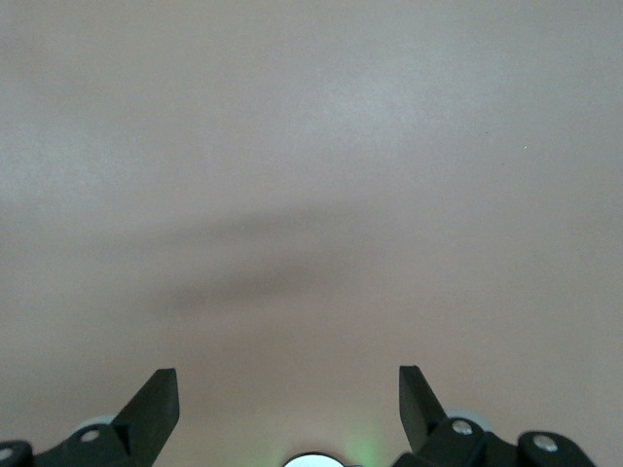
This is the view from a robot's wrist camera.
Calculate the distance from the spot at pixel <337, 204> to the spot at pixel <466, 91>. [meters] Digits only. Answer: 0.259
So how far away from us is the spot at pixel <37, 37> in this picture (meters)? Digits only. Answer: 0.568
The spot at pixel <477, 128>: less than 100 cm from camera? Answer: Yes
